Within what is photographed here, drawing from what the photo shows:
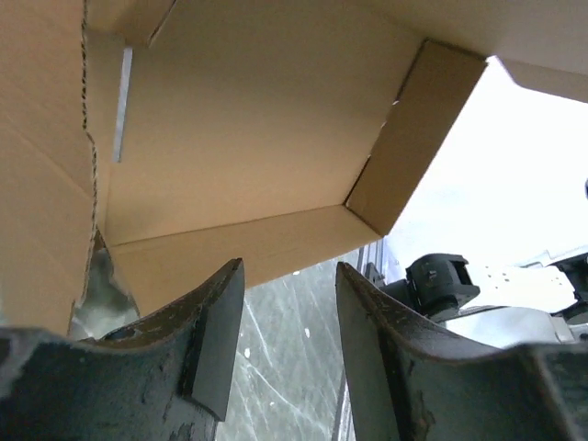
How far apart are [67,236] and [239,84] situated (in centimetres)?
13.3

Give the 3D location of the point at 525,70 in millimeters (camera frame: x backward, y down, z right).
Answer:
(-284, -122, 186)

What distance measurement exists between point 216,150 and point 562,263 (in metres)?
0.61

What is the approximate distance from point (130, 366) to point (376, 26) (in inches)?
11.03

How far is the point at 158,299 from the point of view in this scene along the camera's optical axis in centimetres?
20.2

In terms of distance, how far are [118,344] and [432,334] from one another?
63mm

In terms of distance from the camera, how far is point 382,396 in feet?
0.26

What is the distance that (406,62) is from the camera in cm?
31.5

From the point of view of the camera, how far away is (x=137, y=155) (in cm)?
19.2

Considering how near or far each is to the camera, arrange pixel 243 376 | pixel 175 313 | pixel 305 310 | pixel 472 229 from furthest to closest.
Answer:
1. pixel 472 229
2. pixel 305 310
3. pixel 243 376
4. pixel 175 313

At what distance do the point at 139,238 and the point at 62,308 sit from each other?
9.4 cm

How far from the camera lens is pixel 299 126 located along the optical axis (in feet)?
0.89

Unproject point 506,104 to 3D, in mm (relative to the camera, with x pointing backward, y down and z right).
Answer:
(-651, -217, 391)

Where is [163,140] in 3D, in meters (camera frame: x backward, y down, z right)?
(-0.197, -0.046, -0.071)

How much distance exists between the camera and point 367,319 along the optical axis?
3.74 inches

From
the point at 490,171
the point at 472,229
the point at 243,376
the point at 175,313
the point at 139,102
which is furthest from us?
the point at 472,229

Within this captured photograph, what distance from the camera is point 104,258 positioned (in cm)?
22.2

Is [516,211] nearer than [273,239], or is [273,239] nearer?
[273,239]

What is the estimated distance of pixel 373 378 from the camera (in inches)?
3.44

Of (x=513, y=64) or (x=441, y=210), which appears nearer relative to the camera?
(x=513, y=64)

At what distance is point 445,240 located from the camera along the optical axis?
0.81m

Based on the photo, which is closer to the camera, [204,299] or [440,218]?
[204,299]

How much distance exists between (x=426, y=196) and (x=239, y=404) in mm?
634
